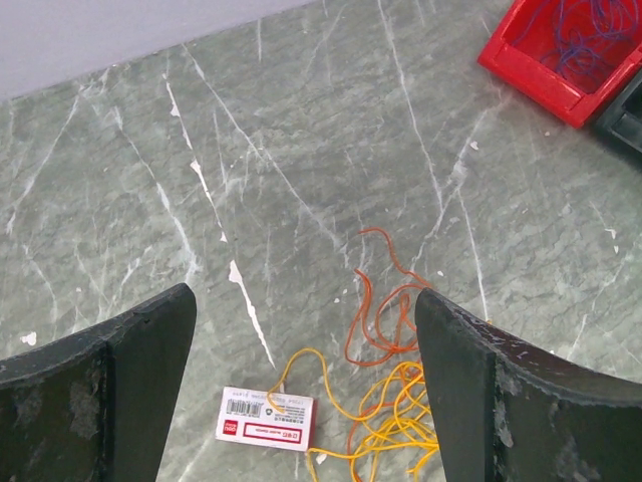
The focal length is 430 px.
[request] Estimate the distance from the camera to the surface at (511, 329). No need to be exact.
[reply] 36 cm.
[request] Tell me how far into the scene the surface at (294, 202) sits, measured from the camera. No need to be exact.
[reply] 41 cm.
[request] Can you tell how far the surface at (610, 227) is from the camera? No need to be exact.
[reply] 39 cm.
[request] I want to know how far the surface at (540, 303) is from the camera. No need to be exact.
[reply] 37 cm.
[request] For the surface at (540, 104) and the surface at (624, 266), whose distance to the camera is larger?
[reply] The surface at (540, 104).
